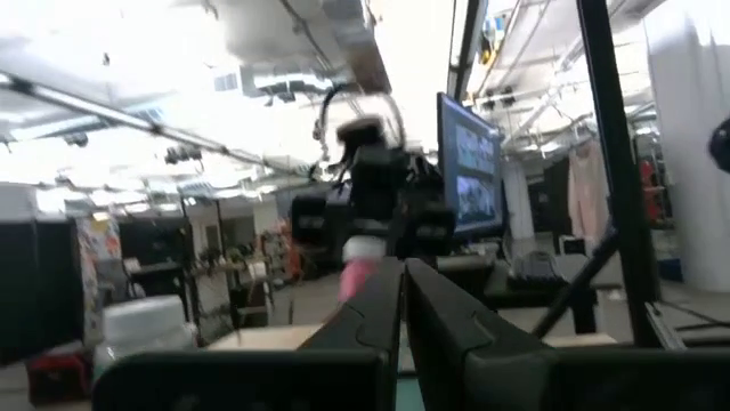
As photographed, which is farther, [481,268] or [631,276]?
[481,268]

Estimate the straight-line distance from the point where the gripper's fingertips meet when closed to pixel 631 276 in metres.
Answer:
0.702

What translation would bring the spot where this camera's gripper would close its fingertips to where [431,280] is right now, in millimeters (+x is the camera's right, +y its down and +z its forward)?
(5, -2, -22)

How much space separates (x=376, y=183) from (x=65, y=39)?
327.0 cm

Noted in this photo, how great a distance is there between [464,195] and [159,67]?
2.996m

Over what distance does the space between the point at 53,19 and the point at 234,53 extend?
3.728 feet

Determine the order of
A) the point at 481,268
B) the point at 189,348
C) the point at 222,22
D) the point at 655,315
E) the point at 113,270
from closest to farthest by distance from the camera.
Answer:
the point at 189,348 < the point at 655,315 < the point at 481,268 < the point at 222,22 < the point at 113,270

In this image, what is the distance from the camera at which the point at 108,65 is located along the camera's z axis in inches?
114.85

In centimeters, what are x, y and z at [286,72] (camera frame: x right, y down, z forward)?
(-68.8, -115.4, 311.8)

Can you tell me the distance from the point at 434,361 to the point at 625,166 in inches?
29.27

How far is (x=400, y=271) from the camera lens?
95 millimetres

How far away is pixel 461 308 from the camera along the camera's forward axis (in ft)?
0.237

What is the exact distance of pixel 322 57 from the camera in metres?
3.153

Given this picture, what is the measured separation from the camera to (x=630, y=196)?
2.136 ft

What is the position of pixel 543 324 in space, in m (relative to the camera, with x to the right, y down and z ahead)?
(0.314, 0.207, 0.660)

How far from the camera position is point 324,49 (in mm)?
3041

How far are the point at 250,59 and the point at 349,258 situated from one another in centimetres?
314.2

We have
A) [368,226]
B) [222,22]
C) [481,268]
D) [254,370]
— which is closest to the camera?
[254,370]

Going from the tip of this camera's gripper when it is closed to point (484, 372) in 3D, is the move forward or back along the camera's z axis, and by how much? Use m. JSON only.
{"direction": "back", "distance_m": 0.059}

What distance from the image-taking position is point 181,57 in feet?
9.667

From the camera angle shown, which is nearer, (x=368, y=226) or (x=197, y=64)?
(x=368, y=226)

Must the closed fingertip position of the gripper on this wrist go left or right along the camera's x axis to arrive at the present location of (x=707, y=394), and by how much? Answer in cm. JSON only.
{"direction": "right", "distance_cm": 2.3}

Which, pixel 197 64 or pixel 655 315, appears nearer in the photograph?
pixel 655 315

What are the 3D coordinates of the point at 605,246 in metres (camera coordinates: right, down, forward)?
(0.421, 0.065, 0.652)

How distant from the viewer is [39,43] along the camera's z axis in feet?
8.557

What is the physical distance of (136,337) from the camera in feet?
0.913

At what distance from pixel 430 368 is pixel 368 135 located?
392mm
